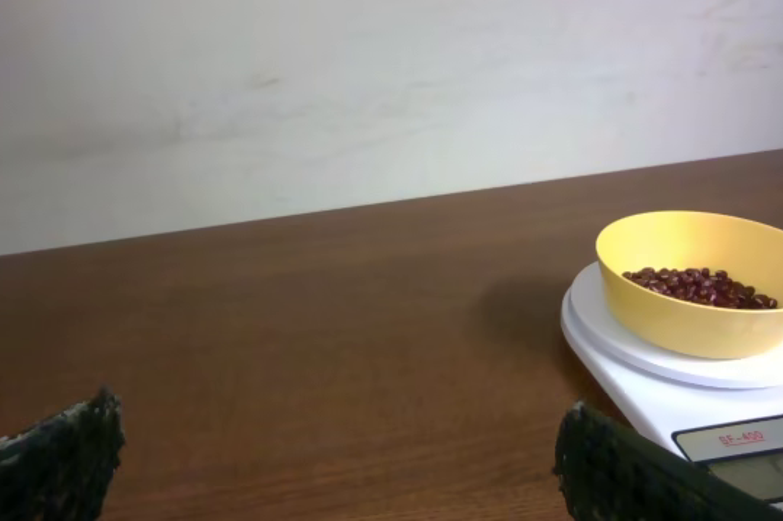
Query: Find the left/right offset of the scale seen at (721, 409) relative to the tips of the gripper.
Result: 21.1 cm to the right or so.
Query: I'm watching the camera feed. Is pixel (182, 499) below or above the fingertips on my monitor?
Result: In the 2D image, pixel (182, 499) is below the fingertips.
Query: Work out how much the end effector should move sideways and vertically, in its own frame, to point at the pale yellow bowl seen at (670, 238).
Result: It's 23.7 cm to the right and 6.4 cm down in the gripper's frame.
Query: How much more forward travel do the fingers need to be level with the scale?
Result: Close to 12.9 cm.
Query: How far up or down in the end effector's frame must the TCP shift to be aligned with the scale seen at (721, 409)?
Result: The up/down offset of the scale seen at (721, 409) from the tool axis, in gripper coordinates, is 11.9 cm down.
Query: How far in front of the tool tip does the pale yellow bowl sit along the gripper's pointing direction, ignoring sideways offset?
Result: That'd be 24.4 cm.
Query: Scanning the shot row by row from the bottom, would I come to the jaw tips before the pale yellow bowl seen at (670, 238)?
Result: Yes.
